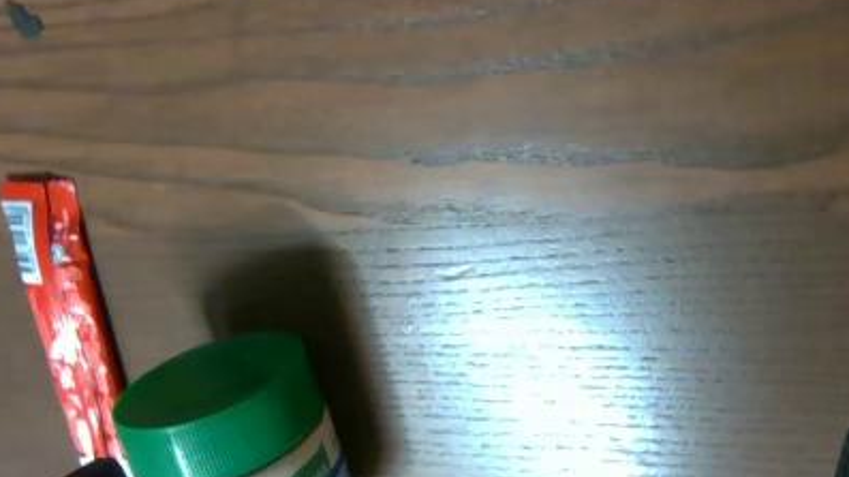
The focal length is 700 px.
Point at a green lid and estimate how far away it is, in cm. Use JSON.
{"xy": [223, 407], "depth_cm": 21.1}
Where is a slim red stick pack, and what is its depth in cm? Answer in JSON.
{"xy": [41, 210], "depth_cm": 26.6}
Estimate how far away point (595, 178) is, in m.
0.211
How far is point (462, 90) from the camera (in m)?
0.212
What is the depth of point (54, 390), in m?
0.309
